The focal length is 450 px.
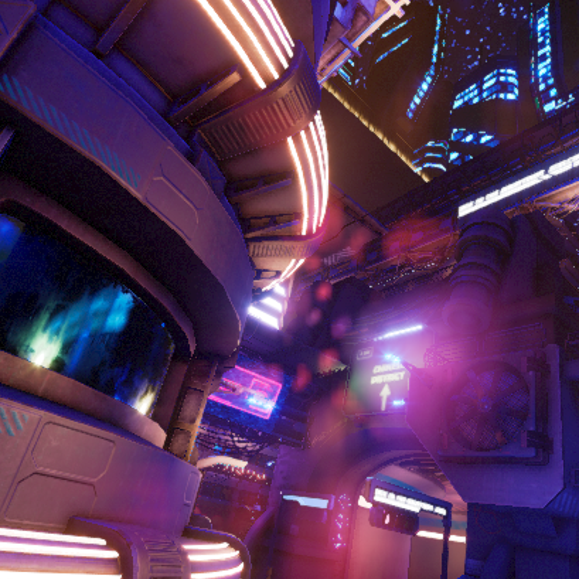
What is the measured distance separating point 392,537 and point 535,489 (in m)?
27.1

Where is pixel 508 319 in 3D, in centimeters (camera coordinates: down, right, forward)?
(175, 1254, 2480)

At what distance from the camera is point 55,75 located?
3.35 metres

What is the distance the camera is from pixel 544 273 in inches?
1093

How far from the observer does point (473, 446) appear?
17081 mm

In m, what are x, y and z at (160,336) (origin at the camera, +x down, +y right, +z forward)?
(0.53, -1.39, 5.07)

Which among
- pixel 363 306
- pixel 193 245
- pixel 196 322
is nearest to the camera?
pixel 193 245

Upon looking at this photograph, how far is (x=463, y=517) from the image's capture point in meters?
59.5

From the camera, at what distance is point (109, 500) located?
325 centimetres

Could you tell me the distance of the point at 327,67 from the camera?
21.1m

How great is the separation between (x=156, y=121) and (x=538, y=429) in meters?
16.4

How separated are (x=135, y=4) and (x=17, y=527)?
383cm

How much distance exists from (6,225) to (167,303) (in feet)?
4.97

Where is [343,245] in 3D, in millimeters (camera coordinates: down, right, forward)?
(-1235, 1618, 13297)

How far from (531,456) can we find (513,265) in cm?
1448

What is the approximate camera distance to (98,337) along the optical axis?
13.6 ft

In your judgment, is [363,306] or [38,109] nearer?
[38,109]

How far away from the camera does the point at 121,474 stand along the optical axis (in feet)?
11.0

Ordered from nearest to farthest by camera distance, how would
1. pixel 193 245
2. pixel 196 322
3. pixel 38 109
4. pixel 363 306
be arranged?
pixel 38 109, pixel 193 245, pixel 196 322, pixel 363 306

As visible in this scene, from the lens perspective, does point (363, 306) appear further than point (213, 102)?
Yes

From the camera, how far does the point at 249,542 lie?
105ft

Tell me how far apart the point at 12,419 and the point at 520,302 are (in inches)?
1034

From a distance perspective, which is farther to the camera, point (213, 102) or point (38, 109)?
point (213, 102)
